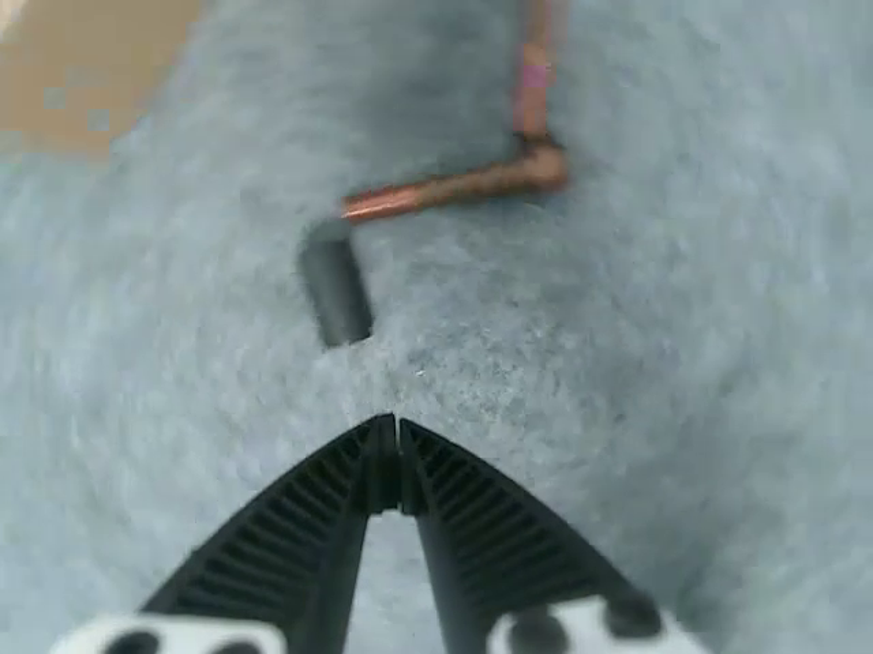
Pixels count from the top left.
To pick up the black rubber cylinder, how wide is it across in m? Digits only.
0.018
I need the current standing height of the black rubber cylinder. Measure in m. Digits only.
0.016
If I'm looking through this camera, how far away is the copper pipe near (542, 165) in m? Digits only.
0.190
